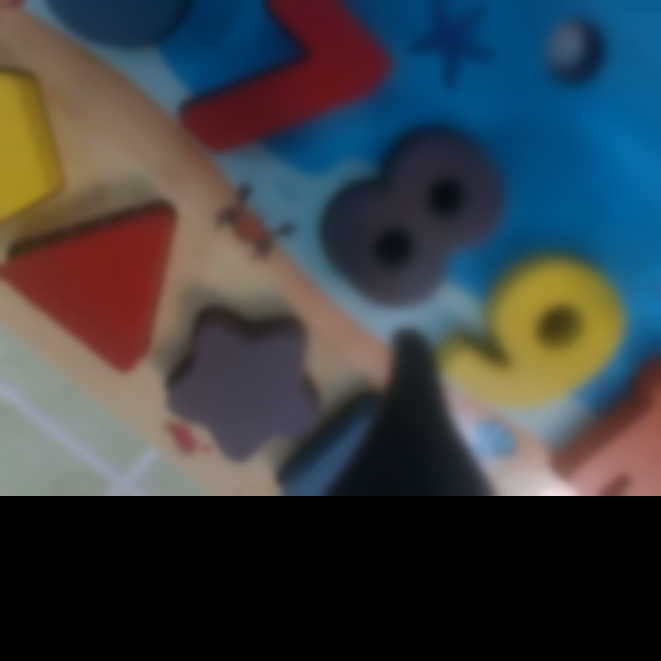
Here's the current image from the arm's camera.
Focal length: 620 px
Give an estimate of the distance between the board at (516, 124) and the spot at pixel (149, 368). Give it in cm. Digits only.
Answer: 9.8
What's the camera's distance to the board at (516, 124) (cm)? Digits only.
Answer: 13.3
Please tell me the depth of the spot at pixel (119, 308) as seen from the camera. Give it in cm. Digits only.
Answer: 13.5
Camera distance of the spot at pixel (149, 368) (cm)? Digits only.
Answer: 14.5
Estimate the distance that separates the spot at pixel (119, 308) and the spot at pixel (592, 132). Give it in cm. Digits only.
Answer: 10.8
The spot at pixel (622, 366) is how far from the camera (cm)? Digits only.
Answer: 14.7
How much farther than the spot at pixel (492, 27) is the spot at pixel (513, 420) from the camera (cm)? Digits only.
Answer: 2.2
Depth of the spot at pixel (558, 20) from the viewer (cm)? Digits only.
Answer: 12.8
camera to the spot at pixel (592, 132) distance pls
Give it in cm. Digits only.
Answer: 13.4
